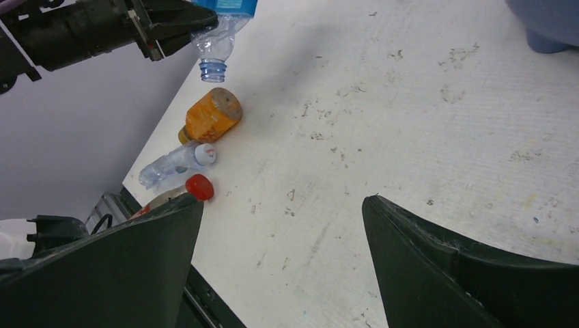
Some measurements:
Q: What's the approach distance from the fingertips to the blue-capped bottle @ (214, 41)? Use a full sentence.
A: Along where the gripper points, the separation between its tips and the blue-capped bottle @ (214, 41) is 26.6 cm.
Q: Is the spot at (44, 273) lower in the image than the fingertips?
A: Yes.
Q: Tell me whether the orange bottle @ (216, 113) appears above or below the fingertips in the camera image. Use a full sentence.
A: In the camera image, the orange bottle @ (216, 113) is above the fingertips.
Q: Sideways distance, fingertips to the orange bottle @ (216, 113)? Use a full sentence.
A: For the fingers to line up with the orange bottle @ (216, 113), the hand should shift 10.4 cm to the left.
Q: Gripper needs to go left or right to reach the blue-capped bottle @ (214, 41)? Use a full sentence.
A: Relative to the gripper, the blue-capped bottle @ (214, 41) is on the left.
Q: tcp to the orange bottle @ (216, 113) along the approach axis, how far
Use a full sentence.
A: In the gripper's forward direction, the gap from the tips to the orange bottle @ (216, 113) measures 26.6 cm.
